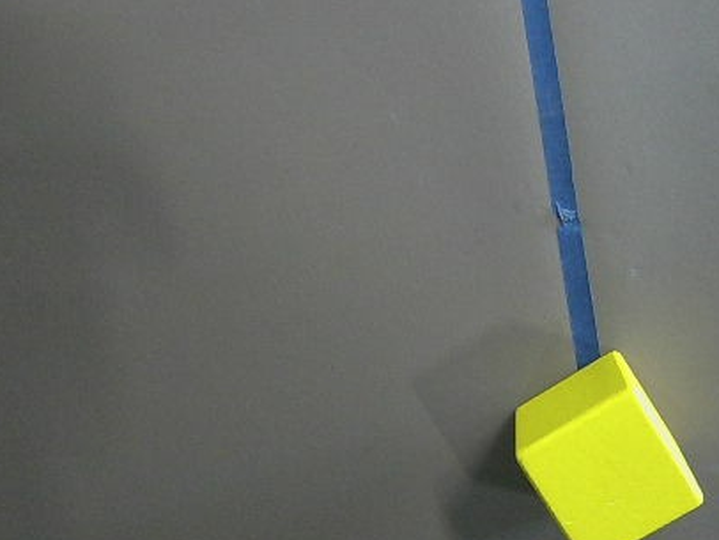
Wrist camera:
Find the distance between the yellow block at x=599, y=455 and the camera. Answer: 0.285 m
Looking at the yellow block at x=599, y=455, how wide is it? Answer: 0.050 m
